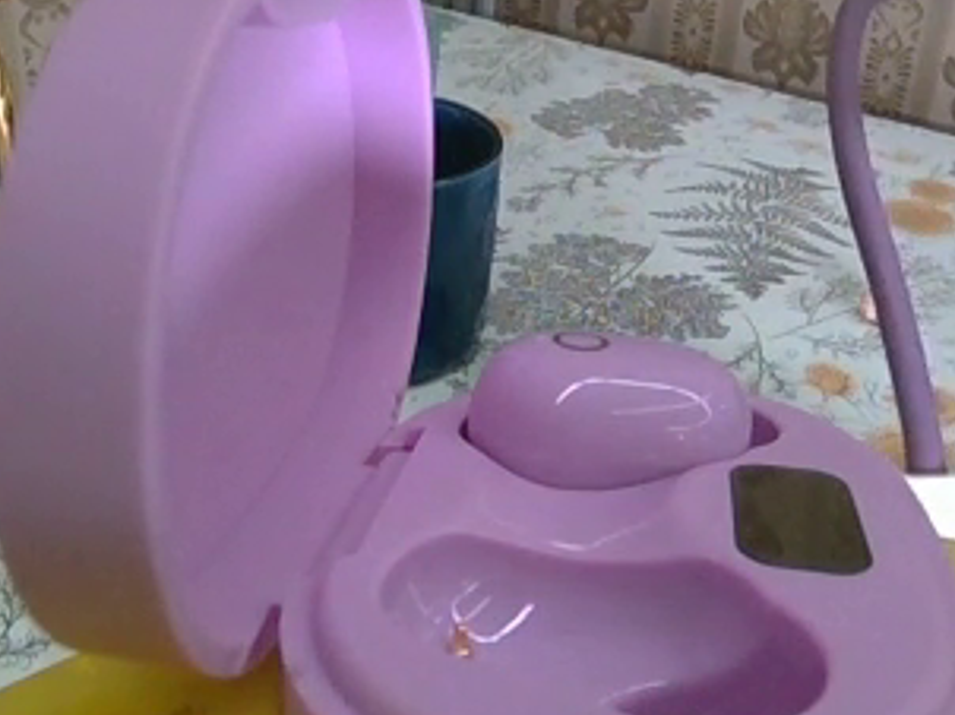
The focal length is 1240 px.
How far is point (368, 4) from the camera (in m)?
0.092
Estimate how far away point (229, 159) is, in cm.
7.5
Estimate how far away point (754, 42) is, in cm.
85.7
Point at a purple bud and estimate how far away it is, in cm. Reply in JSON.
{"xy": [608, 412], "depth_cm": 8.6}
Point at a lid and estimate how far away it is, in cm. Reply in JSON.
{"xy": [197, 336], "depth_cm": 7.1}
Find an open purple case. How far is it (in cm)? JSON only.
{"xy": [640, 681], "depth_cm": 7.0}
